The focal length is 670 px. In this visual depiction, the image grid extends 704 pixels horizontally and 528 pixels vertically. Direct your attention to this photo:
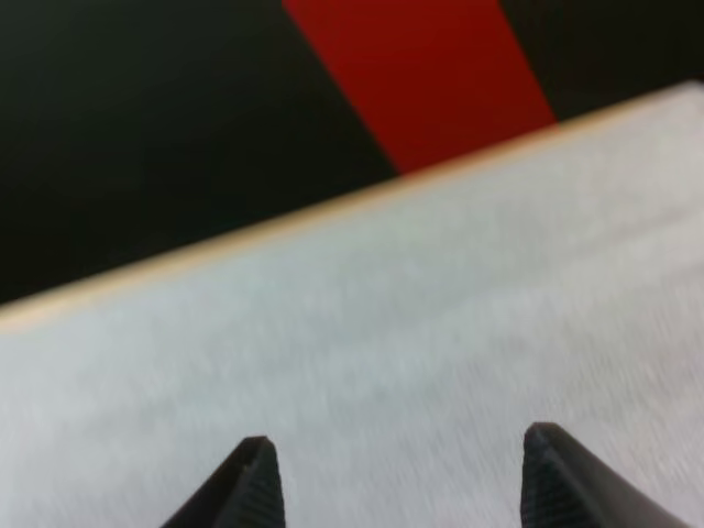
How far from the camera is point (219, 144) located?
104.8 centimetres

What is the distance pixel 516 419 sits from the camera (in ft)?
1.642

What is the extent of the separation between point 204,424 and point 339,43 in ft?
2.231

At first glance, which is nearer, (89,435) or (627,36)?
(89,435)

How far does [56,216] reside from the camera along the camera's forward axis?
1.030 m

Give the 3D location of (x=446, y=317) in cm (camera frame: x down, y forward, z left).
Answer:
(3.8, 61.5, -7.3)

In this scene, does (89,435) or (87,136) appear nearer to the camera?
(89,435)

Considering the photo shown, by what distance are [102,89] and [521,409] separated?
2.492ft

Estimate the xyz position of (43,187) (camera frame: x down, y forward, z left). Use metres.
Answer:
(-0.131, 1.001, 0.478)

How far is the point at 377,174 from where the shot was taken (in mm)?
1169

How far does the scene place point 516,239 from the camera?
699 millimetres

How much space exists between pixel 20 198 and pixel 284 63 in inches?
17.32

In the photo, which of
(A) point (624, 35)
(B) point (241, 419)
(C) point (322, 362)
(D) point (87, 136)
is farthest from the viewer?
(A) point (624, 35)

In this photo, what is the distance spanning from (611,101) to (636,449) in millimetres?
944

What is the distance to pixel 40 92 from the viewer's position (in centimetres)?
93.6

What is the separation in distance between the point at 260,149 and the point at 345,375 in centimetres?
59.8

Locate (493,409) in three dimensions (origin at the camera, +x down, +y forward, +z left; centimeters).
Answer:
(10.2, 51.2, -9.7)

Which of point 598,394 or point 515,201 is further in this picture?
point 515,201

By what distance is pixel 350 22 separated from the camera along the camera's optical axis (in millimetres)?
1020

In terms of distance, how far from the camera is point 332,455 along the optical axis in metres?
0.504

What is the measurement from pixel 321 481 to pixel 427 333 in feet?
0.565

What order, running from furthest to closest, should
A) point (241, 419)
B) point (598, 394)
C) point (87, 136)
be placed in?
point (87, 136), point (241, 419), point (598, 394)

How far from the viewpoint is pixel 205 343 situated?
0.647 meters
